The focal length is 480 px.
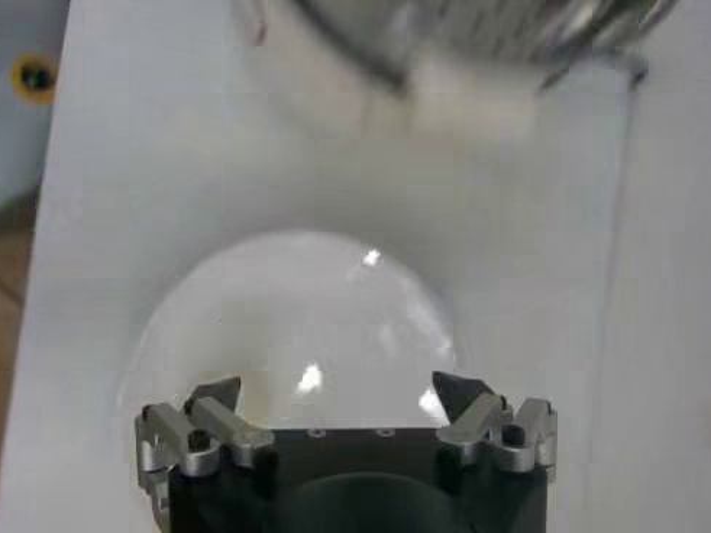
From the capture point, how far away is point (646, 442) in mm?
537

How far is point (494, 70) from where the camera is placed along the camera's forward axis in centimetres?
27.5

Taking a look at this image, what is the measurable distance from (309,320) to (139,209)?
179 mm

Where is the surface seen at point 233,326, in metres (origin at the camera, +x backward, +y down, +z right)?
(-0.415, 0.053, -0.108)

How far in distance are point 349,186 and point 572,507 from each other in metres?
0.433

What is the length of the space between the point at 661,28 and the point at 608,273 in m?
0.282

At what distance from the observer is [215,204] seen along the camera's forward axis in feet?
1.370

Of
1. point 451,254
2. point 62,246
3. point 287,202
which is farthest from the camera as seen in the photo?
point 451,254

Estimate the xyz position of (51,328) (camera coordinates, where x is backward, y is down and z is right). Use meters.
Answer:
(-0.371, 0.051, -0.251)

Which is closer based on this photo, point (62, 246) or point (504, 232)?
point (62, 246)

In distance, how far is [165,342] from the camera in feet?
1.267

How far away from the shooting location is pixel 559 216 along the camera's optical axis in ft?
1.767

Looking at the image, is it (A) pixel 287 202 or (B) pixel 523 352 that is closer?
(A) pixel 287 202

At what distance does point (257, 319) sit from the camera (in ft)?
1.388

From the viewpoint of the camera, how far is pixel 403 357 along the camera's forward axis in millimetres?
470

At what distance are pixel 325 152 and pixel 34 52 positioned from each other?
0.701 meters

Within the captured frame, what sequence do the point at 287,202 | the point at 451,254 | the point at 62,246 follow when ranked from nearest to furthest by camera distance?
the point at 62,246 < the point at 287,202 < the point at 451,254

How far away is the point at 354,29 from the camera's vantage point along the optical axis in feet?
0.941

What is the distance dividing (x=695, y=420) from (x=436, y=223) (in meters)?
0.322

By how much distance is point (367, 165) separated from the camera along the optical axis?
1.530 ft

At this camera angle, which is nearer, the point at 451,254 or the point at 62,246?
the point at 62,246

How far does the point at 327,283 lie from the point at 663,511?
16.41 inches

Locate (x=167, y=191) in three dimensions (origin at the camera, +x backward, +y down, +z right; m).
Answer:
(-0.404, -0.065, -0.164)
